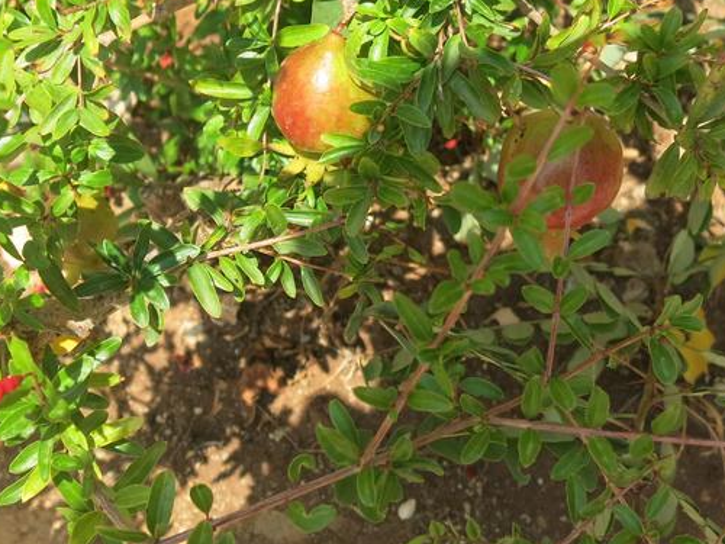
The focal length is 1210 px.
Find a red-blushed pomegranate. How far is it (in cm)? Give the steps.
Position in the image: (566, 170)
Edges: (543, 109), (587, 222)
Size in pixels = √((587 − 543)² + (222 − 109)²) = 121 px
Actual size ≈ 5.2 cm
Depth = focal length × actual size / size in pixels = 1210 × 5.2 / 121 = 52.0 cm
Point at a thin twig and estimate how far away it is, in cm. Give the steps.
Position in the image: (466, 292)
Edges: (366, 463), (573, 95)
Size in pixels = √((573 − 366)² + (463 − 95)²) = 422 px
Actual size ≈ 16.6 cm
Depth = focal length × actual size / size in pixels = 1210 × 16.6 / 422 = 47.6 cm
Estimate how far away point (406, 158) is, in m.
0.495
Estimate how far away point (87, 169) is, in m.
0.525
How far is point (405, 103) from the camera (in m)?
0.484
